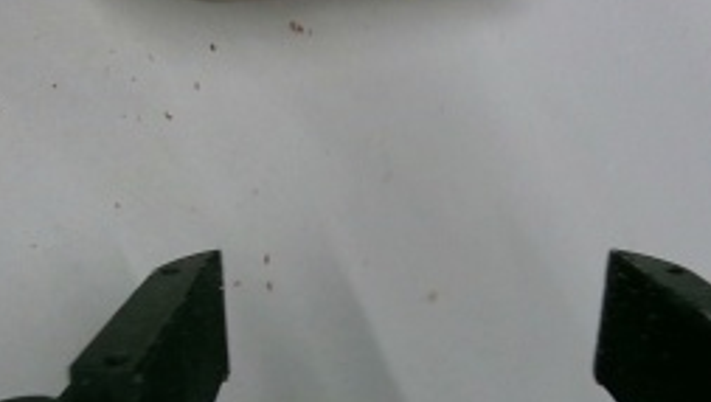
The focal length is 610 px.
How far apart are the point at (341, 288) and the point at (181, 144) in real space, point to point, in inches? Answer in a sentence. Going straight from the point at (341, 288) to the point at (181, 144) covers 2.0 in.
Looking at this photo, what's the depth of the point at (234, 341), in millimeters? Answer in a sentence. The camera sees the point at (234, 341) at a depth of 129 mm.
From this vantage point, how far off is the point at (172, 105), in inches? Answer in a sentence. Looking through the camera, the point at (172, 105) is about 5.6 in away.
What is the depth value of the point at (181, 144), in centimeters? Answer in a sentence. The point at (181, 144) lies at roughly 14.1 cm from the camera.
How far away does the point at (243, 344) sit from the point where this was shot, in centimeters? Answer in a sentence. The point at (243, 344) has a depth from the camera of 13.0 cm.
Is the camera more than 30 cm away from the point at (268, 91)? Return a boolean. false
